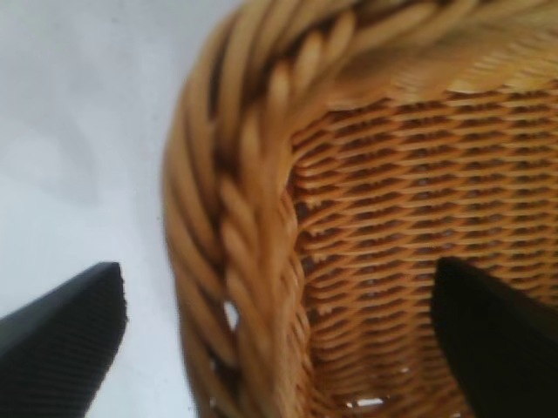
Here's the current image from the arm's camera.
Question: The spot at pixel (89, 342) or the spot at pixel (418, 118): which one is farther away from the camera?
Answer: the spot at pixel (418, 118)

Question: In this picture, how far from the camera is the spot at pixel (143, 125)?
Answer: approximately 15.5 cm

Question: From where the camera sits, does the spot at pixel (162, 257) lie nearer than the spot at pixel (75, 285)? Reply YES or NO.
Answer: NO

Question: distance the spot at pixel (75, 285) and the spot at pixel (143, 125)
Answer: approximately 6.8 cm

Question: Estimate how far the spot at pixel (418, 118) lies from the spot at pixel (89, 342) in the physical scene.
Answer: approximately 12.1 cm

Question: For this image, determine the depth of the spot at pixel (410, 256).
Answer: approximately 16.9 cm

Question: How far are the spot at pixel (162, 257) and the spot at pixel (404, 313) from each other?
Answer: approximately 9.5 cm

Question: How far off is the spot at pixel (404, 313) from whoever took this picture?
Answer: approximately 17.6 cm

